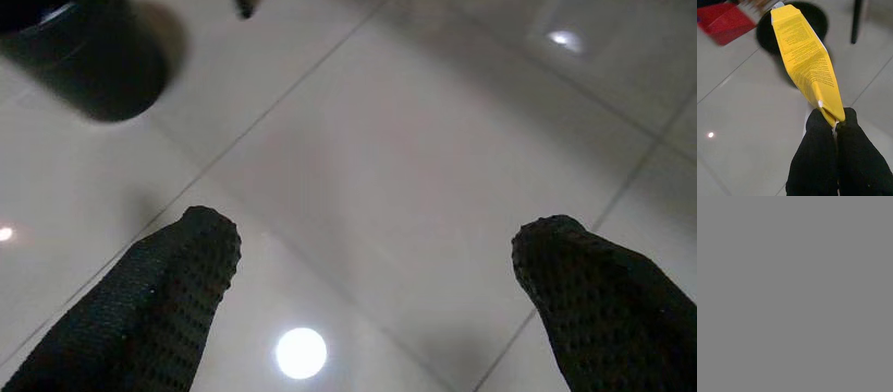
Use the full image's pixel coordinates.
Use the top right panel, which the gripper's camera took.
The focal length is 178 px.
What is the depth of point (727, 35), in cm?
88.6
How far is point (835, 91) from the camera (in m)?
0.10
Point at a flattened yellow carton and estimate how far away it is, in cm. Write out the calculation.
Position in the image: (805, 61)
Edge pixels: (788, 74), (829, 58)
Size in the image = √((829 - 788)² + (74 - 58)²) = 44 px
Real size ≈ 3.2 cm
Distance from the camera = focal length × real size / size in the image = 178 × 3.2 / 44 = 12.9 cm
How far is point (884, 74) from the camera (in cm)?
74.0
